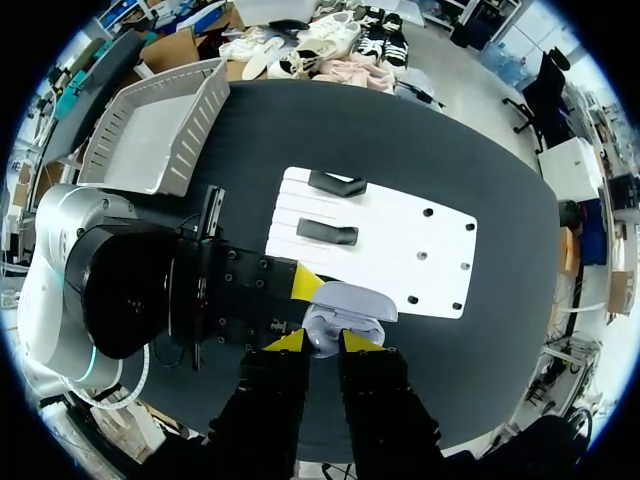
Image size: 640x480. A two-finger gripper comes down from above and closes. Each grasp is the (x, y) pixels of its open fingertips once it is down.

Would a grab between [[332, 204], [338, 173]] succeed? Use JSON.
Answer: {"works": true}

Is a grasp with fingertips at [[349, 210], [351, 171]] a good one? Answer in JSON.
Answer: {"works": true}

